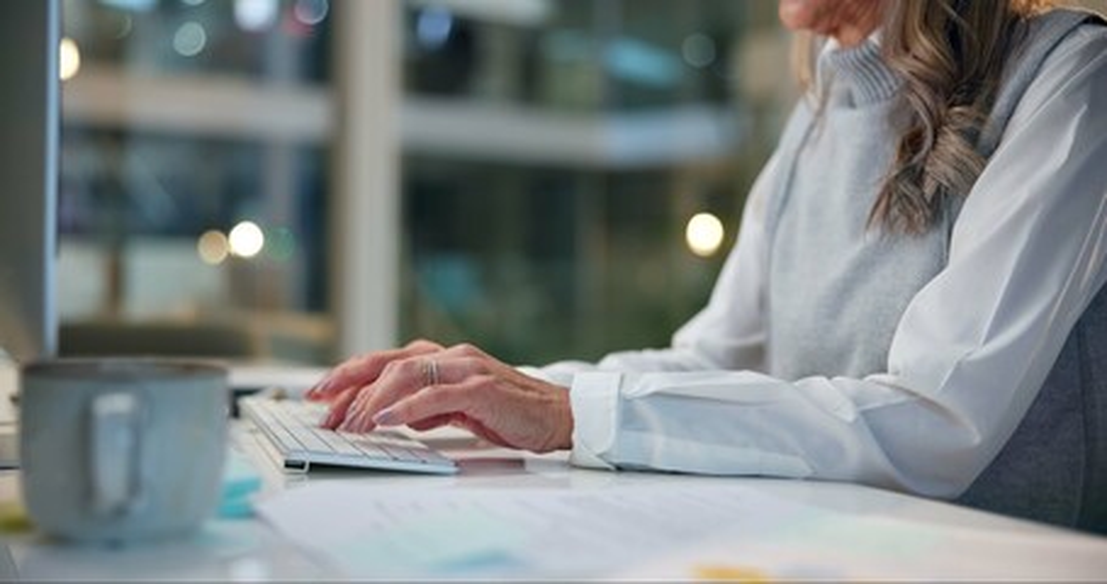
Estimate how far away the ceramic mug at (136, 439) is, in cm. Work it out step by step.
Endpoints: (19, 447), (227, 447)
Actual size: about 10.8 cm
Size in pixels = 227 - 19 = 208 px
Focal length: about 1150 px
Depth = focal length * actual size / size in pixels = 1150 * 10.8 / 208 = 59.7 cm
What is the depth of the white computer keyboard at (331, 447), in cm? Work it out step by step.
Endpoints: (238, 402), (457, 469)
Actual size: about 18.0 cm
Size in pixels = sqrt((457 - 238)^2 + (469 - 402)^2) = 229 px
Depth = focal length * actual size / size in pixels = 1150 * 18.0 / 229 = 90.4 cm
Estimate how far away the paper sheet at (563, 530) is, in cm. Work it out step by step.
Endpoints: (257, 510), (801, 510)
Actual size: about 31.4 cm
Size in pixels = 801 - 257 = 544 px
Depth = focal length * actual size / size in pixels = 1150 * 31.4 / 544 = 66.4 cm
